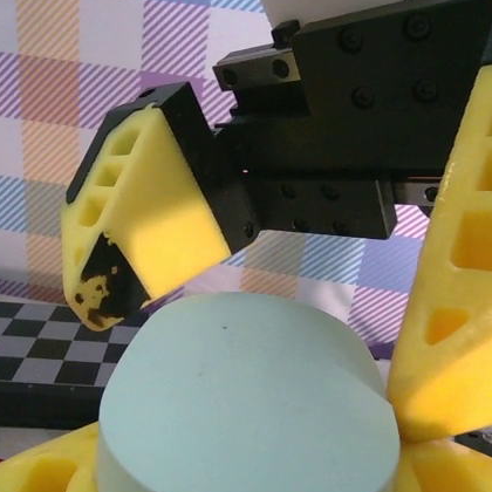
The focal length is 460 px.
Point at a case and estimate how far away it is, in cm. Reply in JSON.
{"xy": [248, 417], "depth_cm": 6.1}
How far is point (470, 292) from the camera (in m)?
0.064
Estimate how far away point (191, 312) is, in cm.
8.4
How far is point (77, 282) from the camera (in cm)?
11.6
